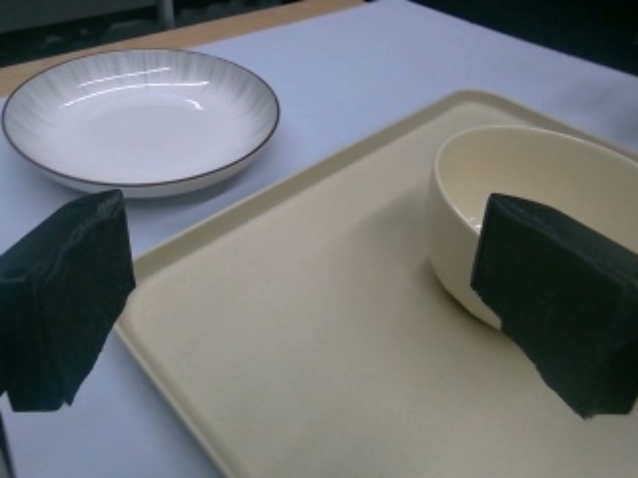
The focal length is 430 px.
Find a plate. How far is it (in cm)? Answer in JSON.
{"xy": [140, 114], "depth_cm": 33.3}
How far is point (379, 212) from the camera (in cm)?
27.8
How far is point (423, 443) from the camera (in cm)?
17.6
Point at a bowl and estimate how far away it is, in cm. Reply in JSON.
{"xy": [549, 188], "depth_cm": 24.9}
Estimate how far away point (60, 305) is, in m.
0.07
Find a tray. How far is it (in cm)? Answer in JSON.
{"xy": [300, 329], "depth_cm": 21.1}
